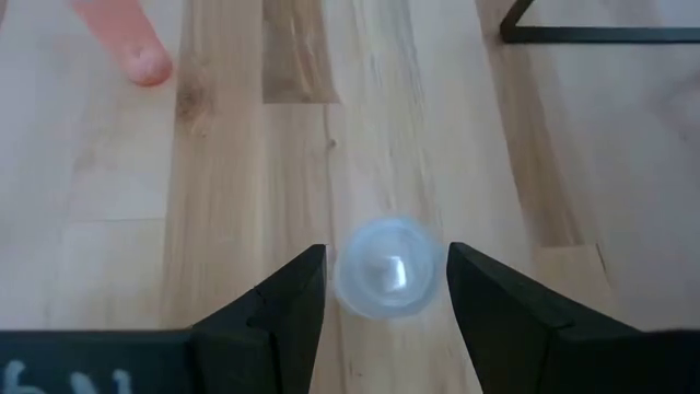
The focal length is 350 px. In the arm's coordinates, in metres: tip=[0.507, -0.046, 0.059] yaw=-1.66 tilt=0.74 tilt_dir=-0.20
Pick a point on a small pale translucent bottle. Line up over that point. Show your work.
Small pale translucent bottle: at (389, 267)
Going straight down, the gripper lands at: (388, 259)
Error right in the picture ≈ -0.001 m
Error up in the picture ≈ -0.003 m
Picture right, in the arm's axes = (cos(yaw), sin(yaw)) = (cos(-1.66), sin(-1.66)) = (-0.089, -0.996)
Picture up, in the arm's axes = (-sin(yaw), cos(yaw)) = (0.996, -0.089)
Move = error right × picture right + error up × picture up = -0.001 × (-0.089, -0.996) + (-0.003) × (0.996, -0.089) = (-0.003, 0.001) m
Goal = tip + move = (0.507, -0.046) + (-0.003, 0.001) = (0.504, -0.045) m
Distance to move = √((-0.003)² + 0.001²) = 0.003 m
Lined up before the move (within 0.02 m)? 0.003 < 0.02, so yes
